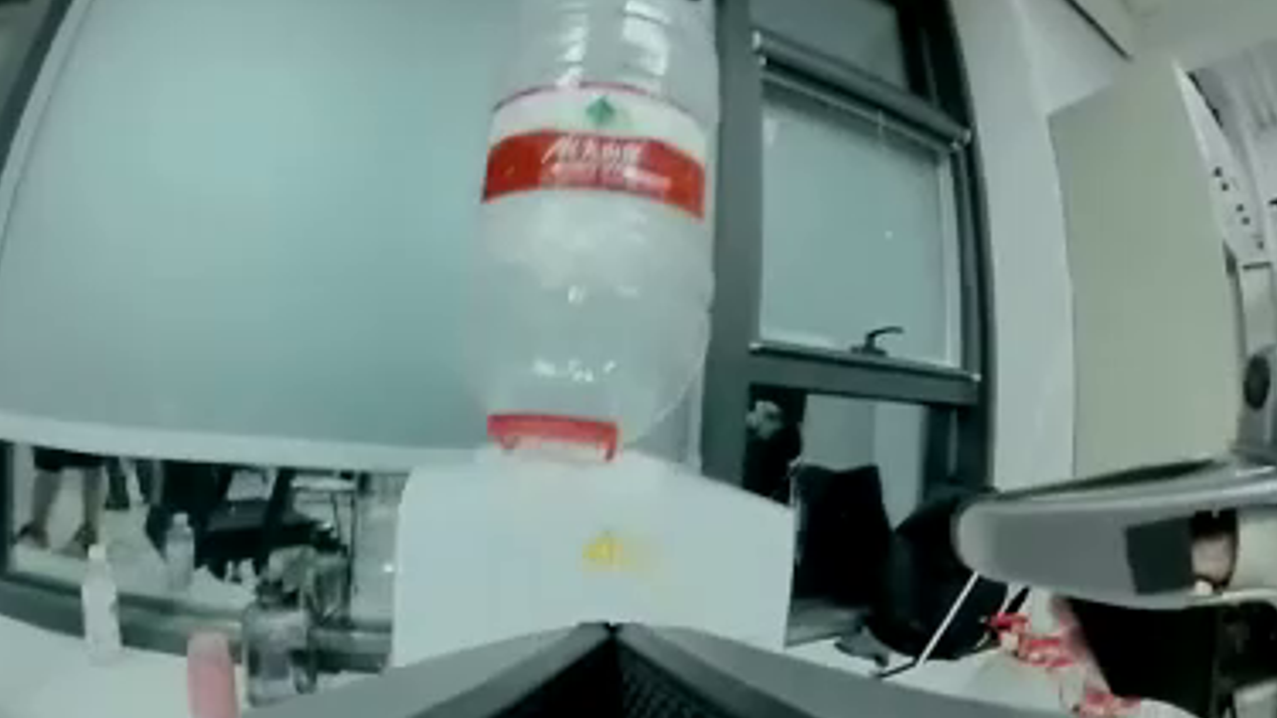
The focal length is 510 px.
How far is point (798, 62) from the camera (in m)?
1.132
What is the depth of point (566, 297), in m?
0.387
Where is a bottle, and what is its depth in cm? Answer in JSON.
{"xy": [597, 260], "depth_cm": 38.5}
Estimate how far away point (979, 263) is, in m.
1.308
